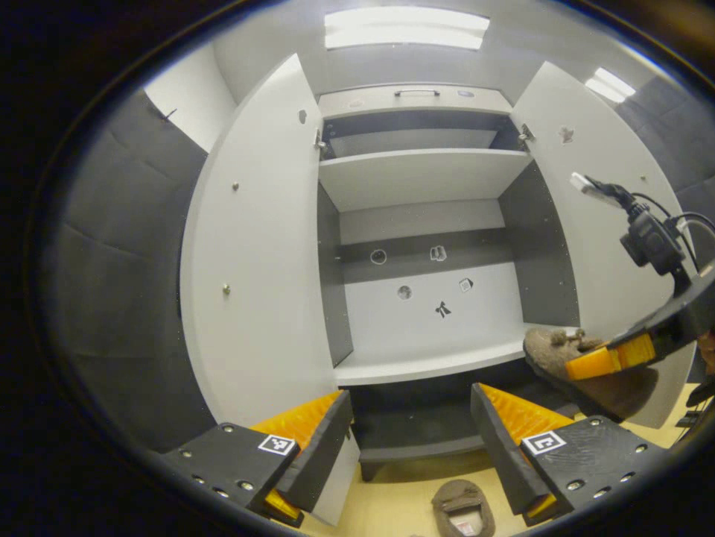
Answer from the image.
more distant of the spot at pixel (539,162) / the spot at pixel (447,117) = the spot at pixel (447,117)
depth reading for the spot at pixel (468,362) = 13 in
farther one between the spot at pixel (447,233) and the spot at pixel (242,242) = the spot at pixel (447,233)
